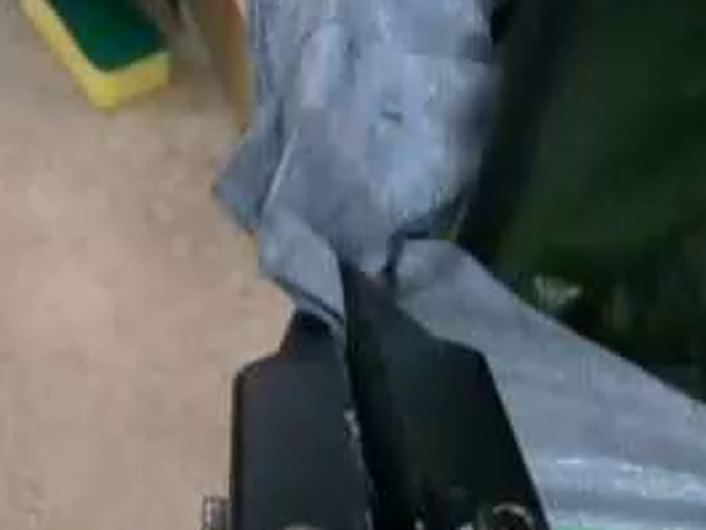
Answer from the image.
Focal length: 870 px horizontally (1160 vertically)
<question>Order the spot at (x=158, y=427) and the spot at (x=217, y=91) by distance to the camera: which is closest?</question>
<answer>the spot at (x=158, y=427)</answer>
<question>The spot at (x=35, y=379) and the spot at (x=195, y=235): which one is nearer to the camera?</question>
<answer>the spot at (x=35, y=379)</answer>
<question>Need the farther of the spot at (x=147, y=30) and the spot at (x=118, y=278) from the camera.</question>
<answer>the spot at (x=147, y=30)</answer>
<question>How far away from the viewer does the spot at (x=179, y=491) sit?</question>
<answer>18.2 inches</answer>
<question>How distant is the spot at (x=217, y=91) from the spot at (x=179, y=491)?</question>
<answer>10.7 inches</answer>
